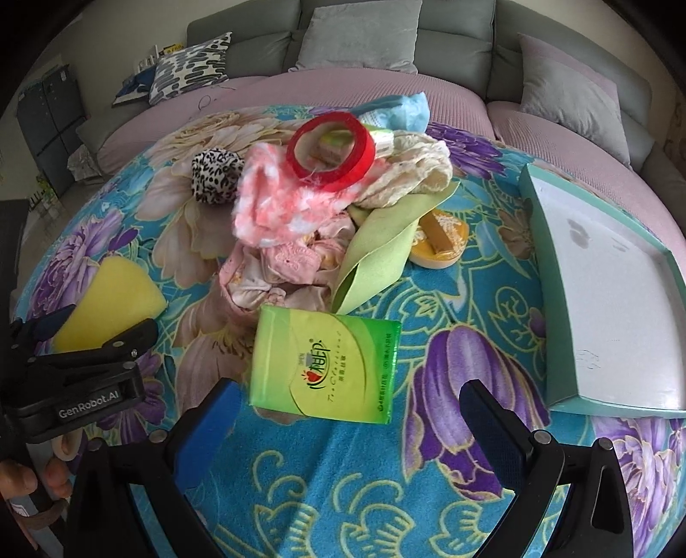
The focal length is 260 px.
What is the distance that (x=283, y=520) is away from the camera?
9.0 cm

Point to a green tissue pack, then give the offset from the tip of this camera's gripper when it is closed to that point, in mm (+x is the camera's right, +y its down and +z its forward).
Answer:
[325, 365], offset (-10, -11, -22)

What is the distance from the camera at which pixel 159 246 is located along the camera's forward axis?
187mm

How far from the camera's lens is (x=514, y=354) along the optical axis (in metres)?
0.133

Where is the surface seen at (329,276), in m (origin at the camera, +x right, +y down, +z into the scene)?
(-0.010, -0.014, 0.142)

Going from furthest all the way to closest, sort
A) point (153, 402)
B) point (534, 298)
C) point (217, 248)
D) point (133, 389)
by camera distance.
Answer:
point (217, 248), point (534, 298), point (153, 402), point (133, 389)

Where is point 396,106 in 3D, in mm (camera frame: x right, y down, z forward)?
(38, -154, 162)

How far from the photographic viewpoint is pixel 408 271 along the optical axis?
0.162 metres

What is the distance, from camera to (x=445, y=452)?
0.109m

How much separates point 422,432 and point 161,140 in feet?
1.873

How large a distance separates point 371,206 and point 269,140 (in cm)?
20.7

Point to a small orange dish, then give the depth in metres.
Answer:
(441, 240), 0.151 metres

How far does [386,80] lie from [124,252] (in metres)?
0.617

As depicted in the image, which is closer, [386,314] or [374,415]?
[374,415]

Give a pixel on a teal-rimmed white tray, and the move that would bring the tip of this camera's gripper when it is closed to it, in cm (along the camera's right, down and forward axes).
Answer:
[553, 274], offset (13.3, -5.5, 0.4)

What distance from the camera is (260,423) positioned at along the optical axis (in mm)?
117

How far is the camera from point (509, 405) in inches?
4.64

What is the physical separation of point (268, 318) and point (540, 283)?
7.21 inches

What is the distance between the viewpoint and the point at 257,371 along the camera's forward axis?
106mm

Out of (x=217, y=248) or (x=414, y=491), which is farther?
(x=217, y=248)
